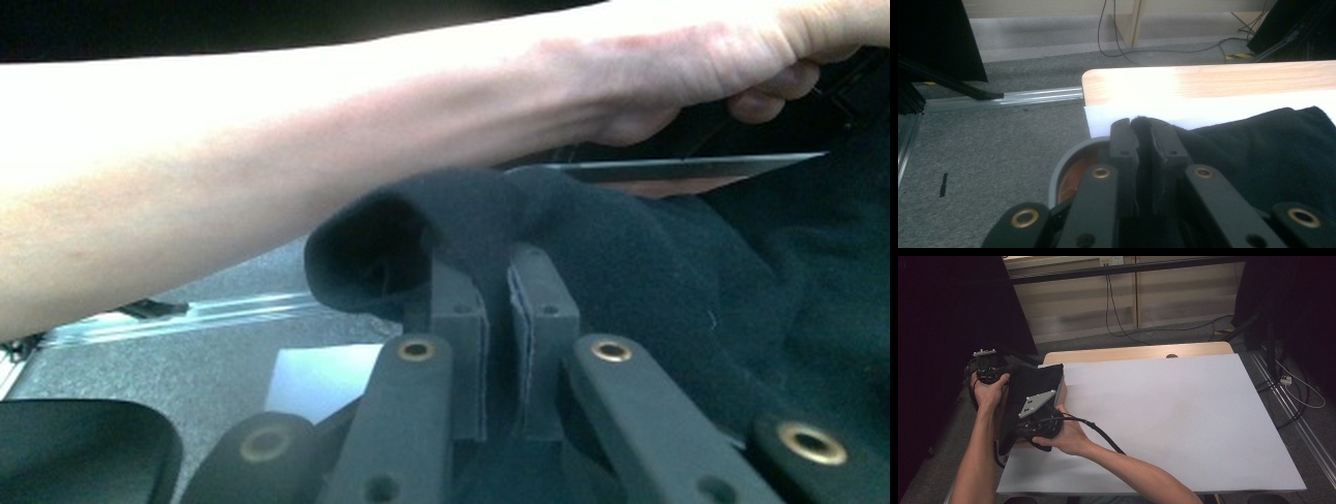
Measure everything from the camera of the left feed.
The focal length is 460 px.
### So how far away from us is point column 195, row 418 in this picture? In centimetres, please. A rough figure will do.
Roughly 98 centimetres

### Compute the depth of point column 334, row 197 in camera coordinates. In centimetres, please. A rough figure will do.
Roughly 17 centimetres

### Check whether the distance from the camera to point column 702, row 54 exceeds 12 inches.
No

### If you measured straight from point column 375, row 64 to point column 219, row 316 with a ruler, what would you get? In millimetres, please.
Roughly 1199 millimetres

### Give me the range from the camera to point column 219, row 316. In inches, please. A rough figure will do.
Roughly 47 inches

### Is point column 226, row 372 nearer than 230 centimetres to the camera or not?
Yes

